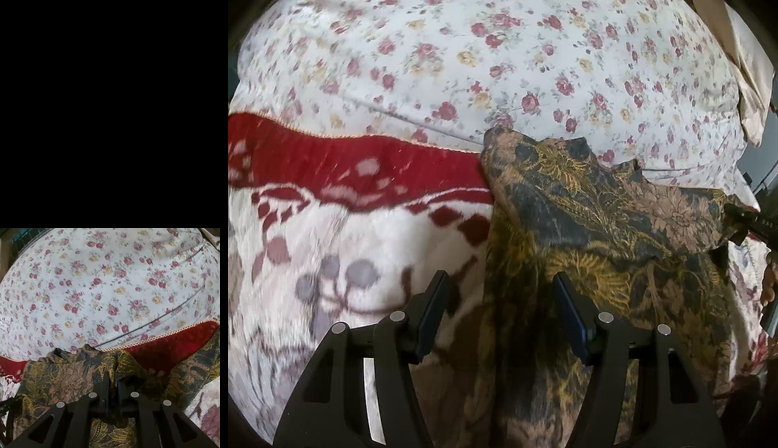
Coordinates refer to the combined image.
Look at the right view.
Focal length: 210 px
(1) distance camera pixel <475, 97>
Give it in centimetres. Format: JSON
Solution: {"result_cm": 23.4}
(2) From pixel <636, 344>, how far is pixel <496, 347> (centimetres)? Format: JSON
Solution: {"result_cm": 8.3}
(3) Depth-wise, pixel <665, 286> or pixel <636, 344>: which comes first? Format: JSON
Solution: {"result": "pixel <636, 344>"}
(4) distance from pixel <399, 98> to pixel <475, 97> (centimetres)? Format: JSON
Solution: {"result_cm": 10.1}
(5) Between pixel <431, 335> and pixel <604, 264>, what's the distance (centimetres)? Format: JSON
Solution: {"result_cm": 14.6}
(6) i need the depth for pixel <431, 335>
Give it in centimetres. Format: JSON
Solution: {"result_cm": 7.9}
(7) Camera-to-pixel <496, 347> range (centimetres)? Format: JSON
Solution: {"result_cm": 11.5}
